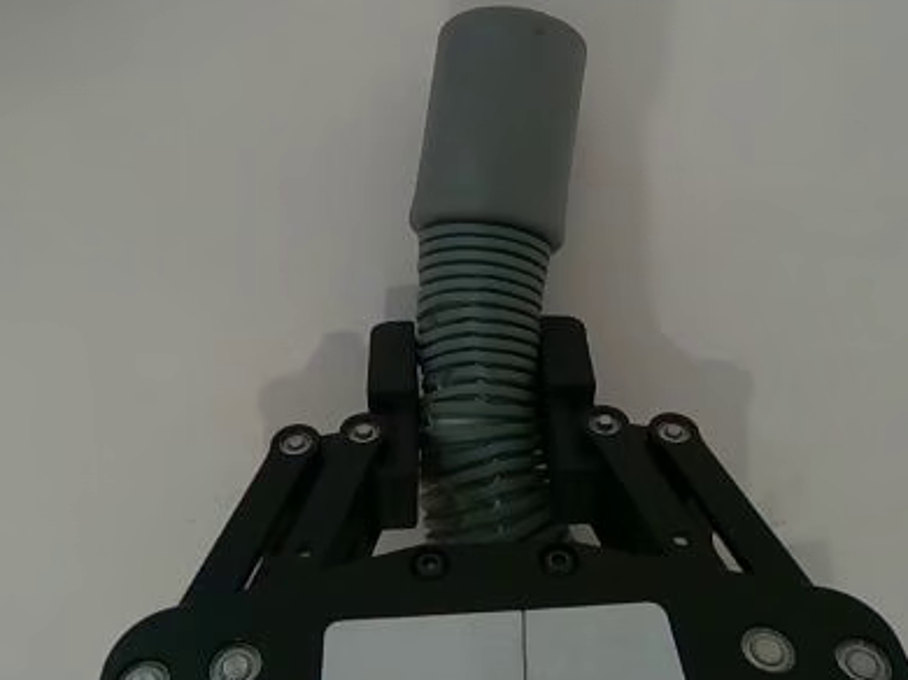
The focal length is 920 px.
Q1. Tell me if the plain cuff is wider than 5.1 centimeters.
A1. no

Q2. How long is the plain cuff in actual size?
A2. 4.0 centimeters

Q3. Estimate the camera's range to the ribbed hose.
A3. 16.0 centimeters

